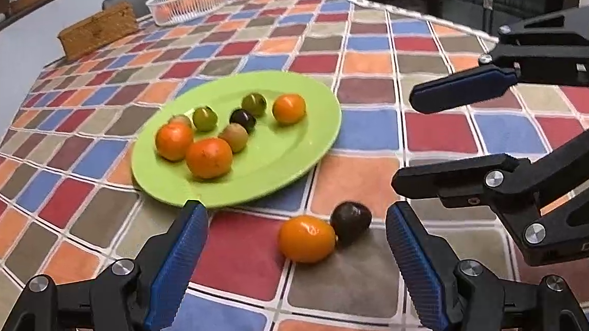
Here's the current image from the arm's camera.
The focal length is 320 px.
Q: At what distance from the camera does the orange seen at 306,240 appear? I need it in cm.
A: 18.7 cm.
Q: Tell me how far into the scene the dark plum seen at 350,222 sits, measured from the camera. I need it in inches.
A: 7.8 in.
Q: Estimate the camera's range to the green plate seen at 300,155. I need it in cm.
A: 26.6 cm.
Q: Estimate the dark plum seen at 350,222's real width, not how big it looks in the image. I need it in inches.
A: 1.1 in.
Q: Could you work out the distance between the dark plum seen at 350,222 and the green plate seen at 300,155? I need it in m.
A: 0.084 m.
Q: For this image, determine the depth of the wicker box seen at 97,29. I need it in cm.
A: 78.1 cm.
